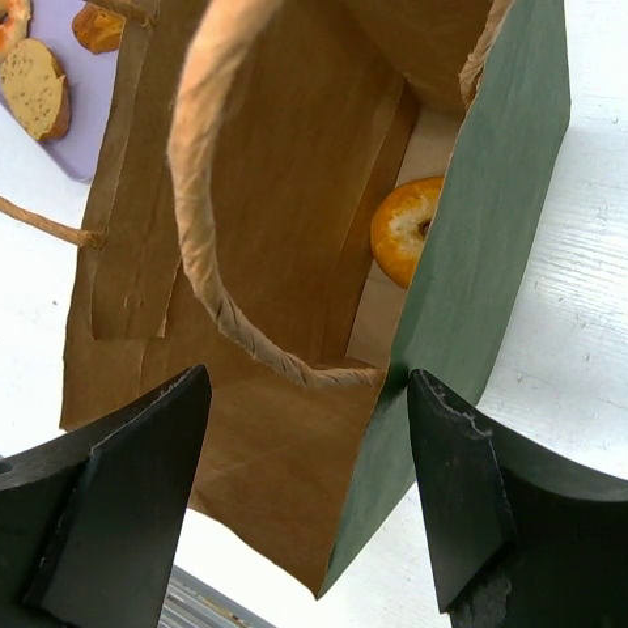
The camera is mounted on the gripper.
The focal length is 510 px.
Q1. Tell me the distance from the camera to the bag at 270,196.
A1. 243 mm

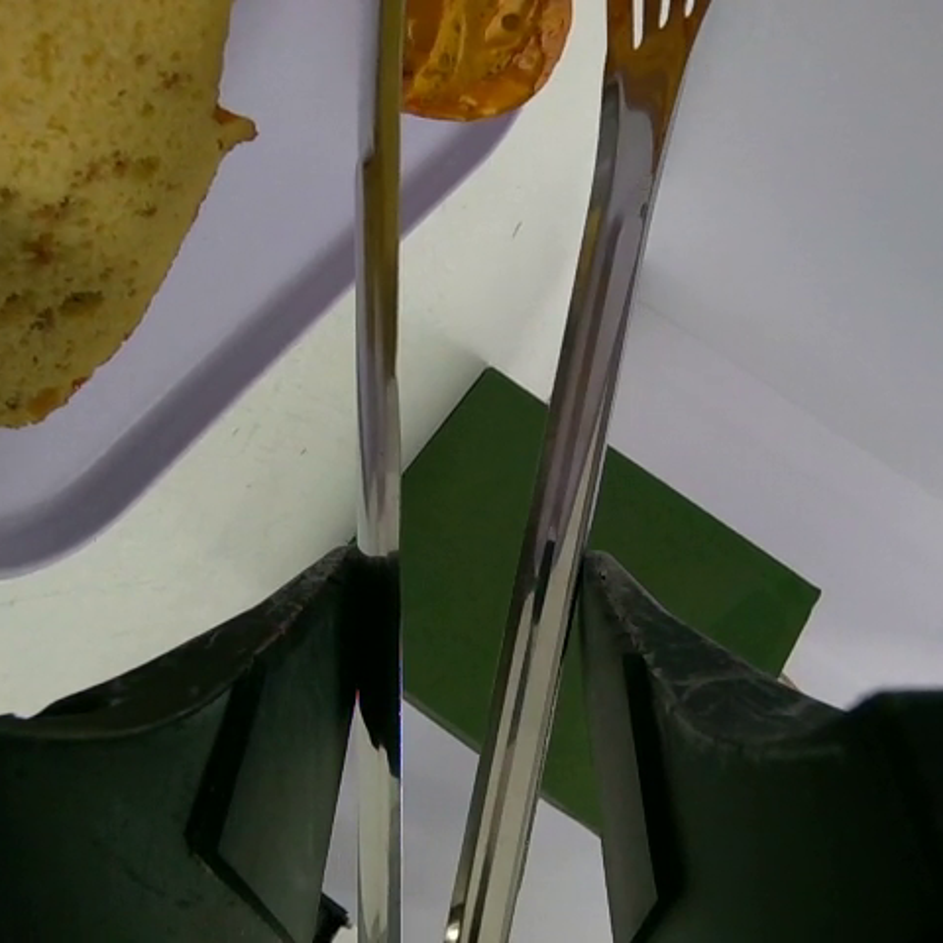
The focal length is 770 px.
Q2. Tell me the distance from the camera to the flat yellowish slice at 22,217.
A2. 96 mm

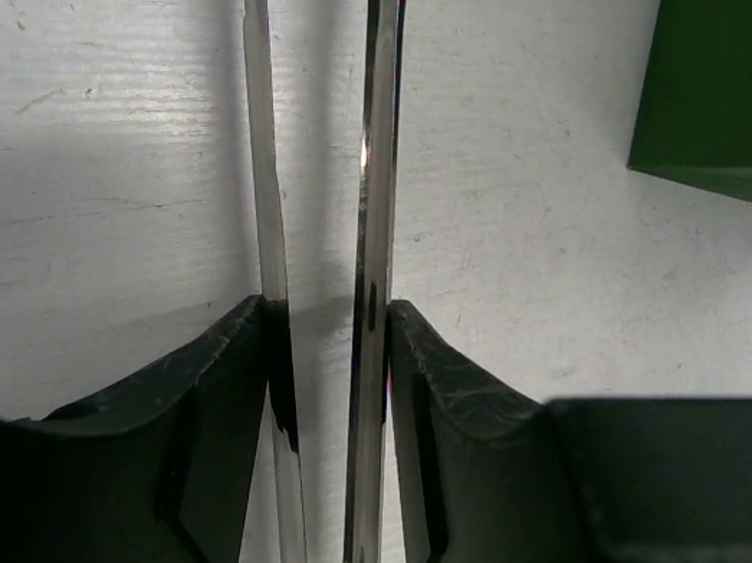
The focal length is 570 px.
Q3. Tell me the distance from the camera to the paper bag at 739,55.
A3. 169 mm

